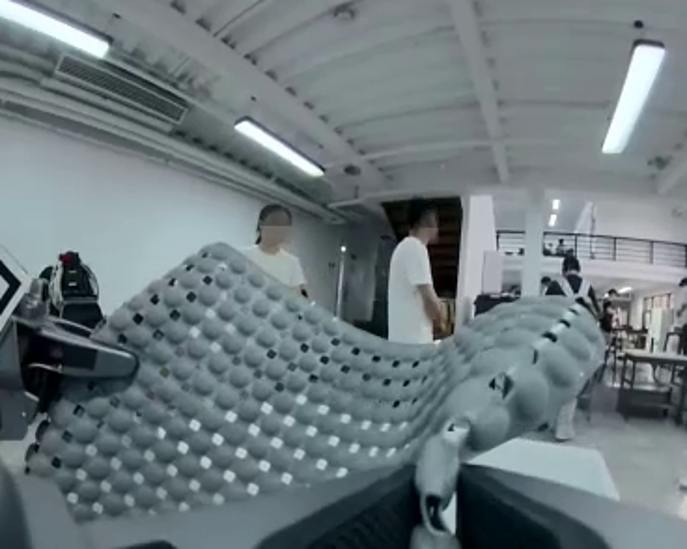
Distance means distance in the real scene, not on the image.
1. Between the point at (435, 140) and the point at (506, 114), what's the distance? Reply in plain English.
approx 0.84m
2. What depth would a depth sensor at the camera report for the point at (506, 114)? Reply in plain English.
It's roughly 2.07m from the lens.
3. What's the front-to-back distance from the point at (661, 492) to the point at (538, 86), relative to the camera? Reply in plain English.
Roughly 0.98m.
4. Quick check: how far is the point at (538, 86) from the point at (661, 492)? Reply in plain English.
That's roughly 3.03m.
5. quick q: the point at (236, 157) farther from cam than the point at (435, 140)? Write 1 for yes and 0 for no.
1
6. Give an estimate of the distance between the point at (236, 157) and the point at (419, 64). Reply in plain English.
Straight line: 2.60m.
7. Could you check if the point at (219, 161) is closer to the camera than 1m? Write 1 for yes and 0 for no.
0
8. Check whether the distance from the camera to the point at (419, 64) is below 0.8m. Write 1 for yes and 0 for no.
0
